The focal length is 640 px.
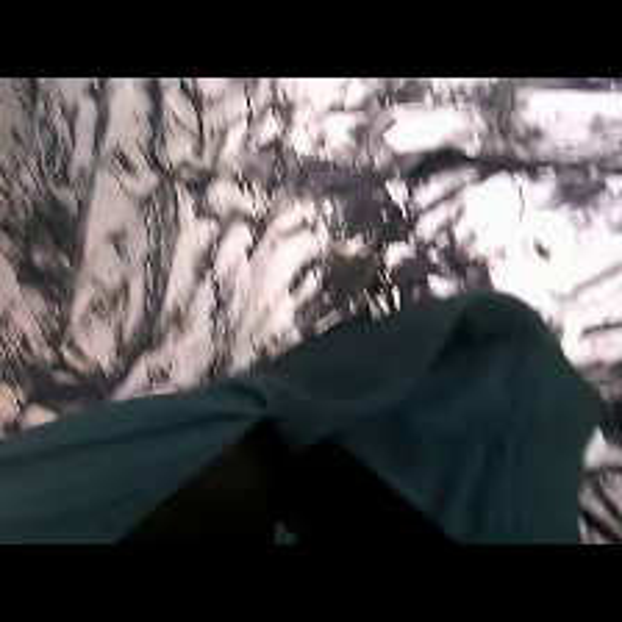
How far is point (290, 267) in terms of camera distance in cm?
29.3

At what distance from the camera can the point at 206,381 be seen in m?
0.325

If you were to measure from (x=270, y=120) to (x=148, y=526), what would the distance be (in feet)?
0.685

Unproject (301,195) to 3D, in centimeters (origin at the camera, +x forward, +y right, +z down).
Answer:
(28.5, 1.4, -6.7)

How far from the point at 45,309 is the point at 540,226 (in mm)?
265

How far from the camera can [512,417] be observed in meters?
0.254

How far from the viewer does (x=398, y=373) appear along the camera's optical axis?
26.9 cm

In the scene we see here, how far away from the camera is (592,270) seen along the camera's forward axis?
0.767 feet

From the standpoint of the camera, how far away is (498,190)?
0.247 meters

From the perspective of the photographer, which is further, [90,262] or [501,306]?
[90,262]

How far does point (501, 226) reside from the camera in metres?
0.248

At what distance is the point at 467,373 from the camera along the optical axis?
0.260 meters

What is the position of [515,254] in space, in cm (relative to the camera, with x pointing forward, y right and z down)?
(24.6, 9.5, -3.5)

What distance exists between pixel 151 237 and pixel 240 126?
2.92 inches

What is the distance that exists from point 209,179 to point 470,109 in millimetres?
122

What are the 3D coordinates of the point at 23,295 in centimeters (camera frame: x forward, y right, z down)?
(37.3, -14.4, -2.9)

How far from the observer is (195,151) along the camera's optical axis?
30.5cm

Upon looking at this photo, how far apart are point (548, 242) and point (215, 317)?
154mm

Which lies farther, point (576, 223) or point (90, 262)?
point (90, 262)

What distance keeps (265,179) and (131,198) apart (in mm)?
78

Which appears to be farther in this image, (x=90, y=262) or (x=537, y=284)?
(x=90, y=262)
